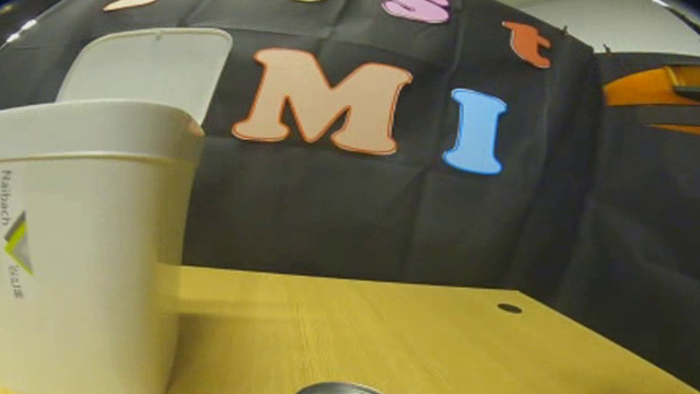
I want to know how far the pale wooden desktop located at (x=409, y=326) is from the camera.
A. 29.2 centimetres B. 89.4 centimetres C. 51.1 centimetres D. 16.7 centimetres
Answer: C.
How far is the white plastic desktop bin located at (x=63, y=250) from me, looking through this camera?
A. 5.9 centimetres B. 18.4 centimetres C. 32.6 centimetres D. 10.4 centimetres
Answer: B.
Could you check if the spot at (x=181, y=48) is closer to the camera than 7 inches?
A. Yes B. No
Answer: B.
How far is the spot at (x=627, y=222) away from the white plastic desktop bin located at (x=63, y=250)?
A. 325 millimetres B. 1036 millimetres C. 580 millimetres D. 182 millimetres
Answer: B.
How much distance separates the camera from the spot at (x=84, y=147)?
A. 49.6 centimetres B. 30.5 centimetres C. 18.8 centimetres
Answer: C.
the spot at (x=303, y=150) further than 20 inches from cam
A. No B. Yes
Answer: B.
